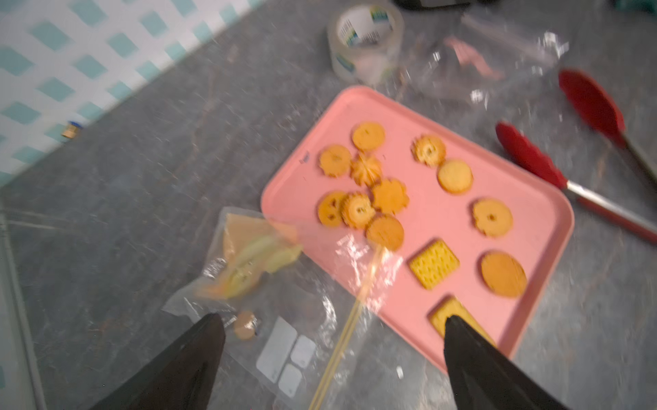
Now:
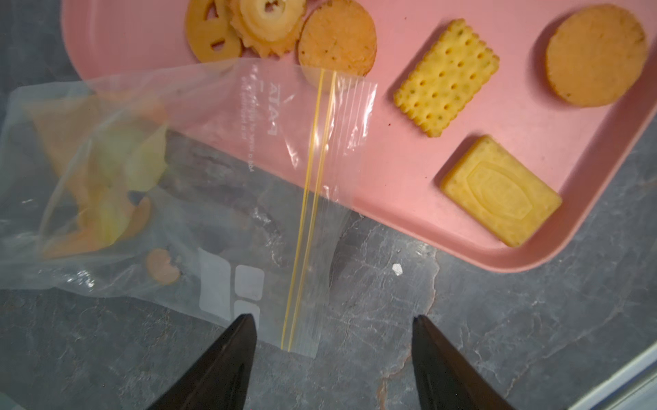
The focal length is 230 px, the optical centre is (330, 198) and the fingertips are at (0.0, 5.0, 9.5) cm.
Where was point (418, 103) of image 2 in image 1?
[420, 270]
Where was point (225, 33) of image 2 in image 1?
[336, 213]
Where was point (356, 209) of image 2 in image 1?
[383, 320]
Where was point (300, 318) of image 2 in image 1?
[329, 389]
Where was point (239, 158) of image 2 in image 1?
[327, 272]
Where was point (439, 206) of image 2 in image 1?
[428, 331]
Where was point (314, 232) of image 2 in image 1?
[355, 328]
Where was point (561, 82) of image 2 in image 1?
[489, 281]
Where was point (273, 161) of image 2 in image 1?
[346, 278]
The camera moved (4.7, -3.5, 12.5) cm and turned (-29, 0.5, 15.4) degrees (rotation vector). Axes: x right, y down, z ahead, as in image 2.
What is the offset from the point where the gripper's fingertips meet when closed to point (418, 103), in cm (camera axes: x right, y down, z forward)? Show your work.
Match in image 1: (420, 270)
Lens distortion: small, but non-square pixels can throw off triangulation
Depth ≈ 12.1 cm
Right of the camera ≈ 4.6 cm
Down from the camera ≈ -4.7 cm
From the fingertips = (right, down, depth) - fingertips = (4.6, -4.7, 12.1) - (0.0, 5.0, 9.5) = (4.6, -9.7, 2.6) cm
Between the fingers? no
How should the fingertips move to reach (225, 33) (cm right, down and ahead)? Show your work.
Match in image 1: (336, 213)
Lens distortion: small
With the camera's turn undone = (336, 213) rotated by (29, -0.5, -15.4) degrees = (322, 89)
Parallax in x = 322 - 225 = 97 px
Pixels from centre = 322 - 330 = -8 px
Depth = (focal length * move right - pixels from centre * move ahead) / parallax = (230 * 4.7 - (-8) * 12.5) / 97 = (1081 - (-100)) / 97 = 1181 / 97 = 12.2 cm
Right of the camera ≈ -5.6 cm
Down from the camera ≈ -8.2 cm
From the fingertips = (right, down, depth) - fingertips = (-5.6, -8.2, 12.2) - (0.0, 5.0, 9.5) = (-5.6, -13.2, 2.7) cm
Between the fingers? no
